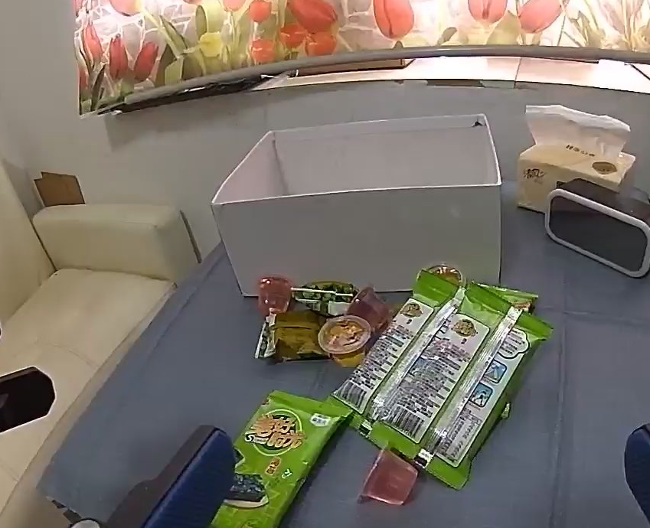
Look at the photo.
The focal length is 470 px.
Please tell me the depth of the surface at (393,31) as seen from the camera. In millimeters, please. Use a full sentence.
The range from the camera to the surface at (393,31) is 665 mm.

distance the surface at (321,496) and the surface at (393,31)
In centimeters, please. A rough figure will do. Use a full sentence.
The estimated distance from the surface at (393,31) to the surface at (321,496) is 64 cm.

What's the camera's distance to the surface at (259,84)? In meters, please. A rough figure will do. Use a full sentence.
Measured from the camera, the surface at (259,84) is 0.87 m away.

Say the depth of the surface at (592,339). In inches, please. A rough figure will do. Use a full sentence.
Measured from the camera, the surface at (592,339) is 15 in away.

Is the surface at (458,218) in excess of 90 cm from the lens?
no

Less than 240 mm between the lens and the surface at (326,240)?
no

